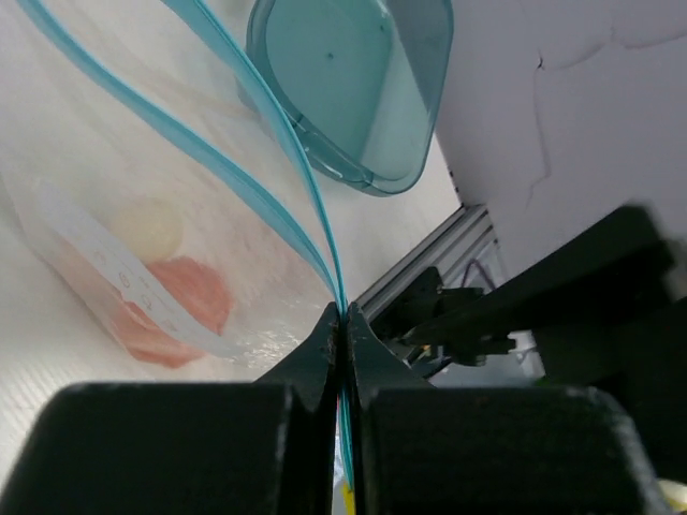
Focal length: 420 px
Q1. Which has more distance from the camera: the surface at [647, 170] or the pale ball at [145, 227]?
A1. the surface at [647, 170]

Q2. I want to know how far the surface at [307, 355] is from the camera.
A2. 10 centimetres

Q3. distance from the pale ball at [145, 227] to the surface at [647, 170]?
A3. 65 centimetres

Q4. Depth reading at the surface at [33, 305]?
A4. 30 centimetres

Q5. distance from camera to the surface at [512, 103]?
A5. 65 centimetres

